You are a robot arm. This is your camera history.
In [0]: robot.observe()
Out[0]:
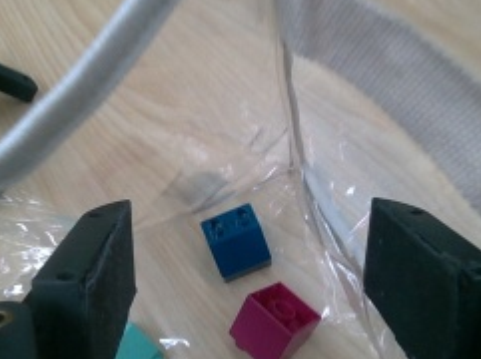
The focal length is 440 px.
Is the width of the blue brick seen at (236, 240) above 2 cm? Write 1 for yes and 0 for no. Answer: 1
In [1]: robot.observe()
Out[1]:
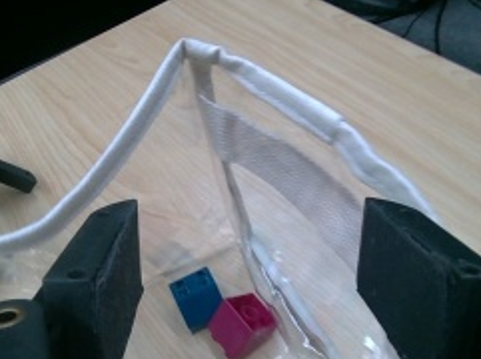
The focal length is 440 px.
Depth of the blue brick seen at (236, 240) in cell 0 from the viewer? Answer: 24.4 cm
